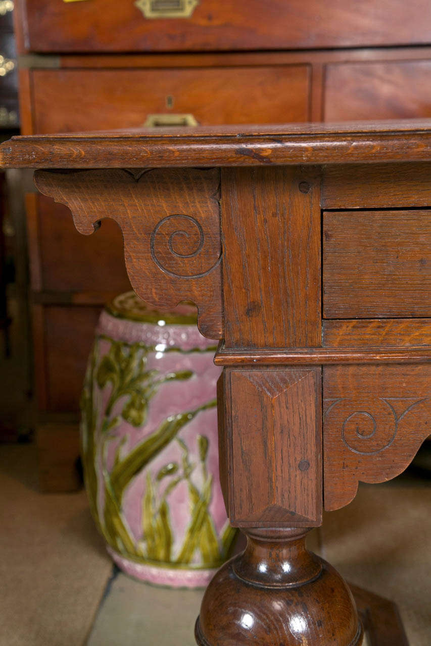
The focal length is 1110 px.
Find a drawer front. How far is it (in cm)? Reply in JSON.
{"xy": [168, 96], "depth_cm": 182.8}
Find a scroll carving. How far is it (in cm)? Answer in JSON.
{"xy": [155, 229], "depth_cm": 115.4}
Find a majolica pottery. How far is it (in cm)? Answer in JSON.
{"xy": [154, 444], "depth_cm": 168.1}
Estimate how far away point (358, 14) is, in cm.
176.2
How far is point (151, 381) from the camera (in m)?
1.682
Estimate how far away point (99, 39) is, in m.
1.801
